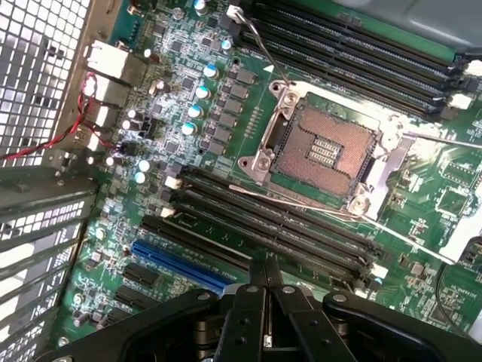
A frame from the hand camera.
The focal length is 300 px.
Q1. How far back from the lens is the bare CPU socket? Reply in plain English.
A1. Estimated at 7.9 inches.

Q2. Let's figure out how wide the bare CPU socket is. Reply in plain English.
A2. roughly 2.3 inches

